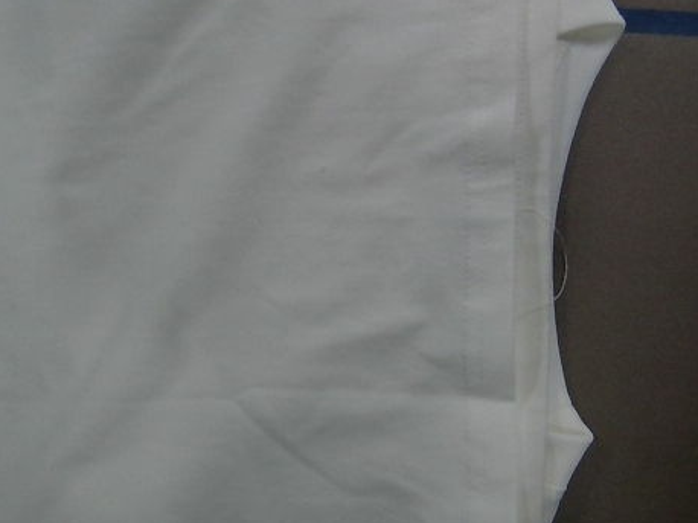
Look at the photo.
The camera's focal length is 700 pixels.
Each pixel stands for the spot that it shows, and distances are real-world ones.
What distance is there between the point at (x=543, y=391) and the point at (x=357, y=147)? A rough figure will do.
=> 5 inches
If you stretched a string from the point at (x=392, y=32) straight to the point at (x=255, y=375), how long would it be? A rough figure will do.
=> 6 inches
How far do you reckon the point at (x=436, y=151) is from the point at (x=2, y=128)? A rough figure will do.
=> 7 inches
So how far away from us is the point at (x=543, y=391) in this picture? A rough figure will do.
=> 11 inches
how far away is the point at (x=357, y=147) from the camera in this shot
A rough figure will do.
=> 12 inches
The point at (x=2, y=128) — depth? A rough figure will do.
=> 12 inches
